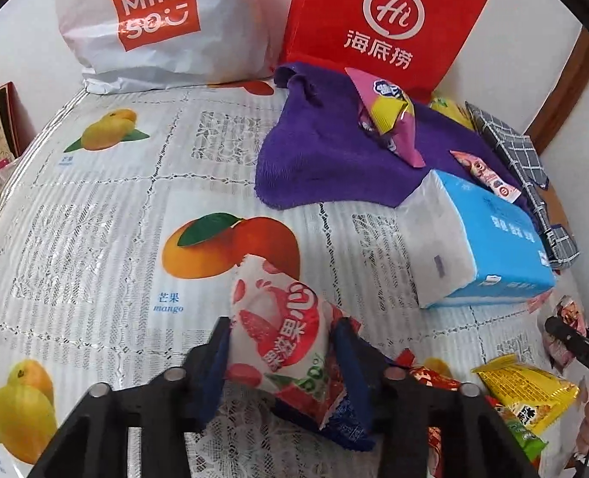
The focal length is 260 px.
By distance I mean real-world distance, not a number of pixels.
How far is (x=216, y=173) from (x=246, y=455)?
0.181 meters

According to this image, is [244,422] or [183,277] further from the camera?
[183,277]

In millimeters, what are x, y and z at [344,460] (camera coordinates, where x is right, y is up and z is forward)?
(27, -111, 97)

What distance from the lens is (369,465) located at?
0.315ft

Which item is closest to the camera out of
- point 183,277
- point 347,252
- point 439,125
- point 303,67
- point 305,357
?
point 305,357

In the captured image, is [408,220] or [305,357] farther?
[408,220]

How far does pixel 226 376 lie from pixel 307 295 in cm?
4.7

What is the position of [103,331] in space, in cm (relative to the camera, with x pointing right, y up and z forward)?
(-10.0, -4.7, 10.5)

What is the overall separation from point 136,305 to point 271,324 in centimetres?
7.8

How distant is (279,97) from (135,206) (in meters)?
0.215

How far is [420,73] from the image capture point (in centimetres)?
29.2

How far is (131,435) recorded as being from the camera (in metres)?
0.081

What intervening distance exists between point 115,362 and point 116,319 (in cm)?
2.3

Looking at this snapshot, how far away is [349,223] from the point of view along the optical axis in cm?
19.0

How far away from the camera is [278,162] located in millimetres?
168

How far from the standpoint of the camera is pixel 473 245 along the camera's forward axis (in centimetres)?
13.0

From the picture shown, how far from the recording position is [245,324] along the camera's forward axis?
0.100 m

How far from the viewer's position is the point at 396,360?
137 millimetres

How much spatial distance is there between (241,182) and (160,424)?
0.164 m

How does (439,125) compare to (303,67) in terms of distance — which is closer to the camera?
(303,67)

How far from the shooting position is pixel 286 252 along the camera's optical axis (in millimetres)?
163

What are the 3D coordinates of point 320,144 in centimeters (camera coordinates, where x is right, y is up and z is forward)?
(1.8, 6.5, 17.3)

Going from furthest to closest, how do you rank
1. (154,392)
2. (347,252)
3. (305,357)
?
(347,252)
(305,357)
(154,392)
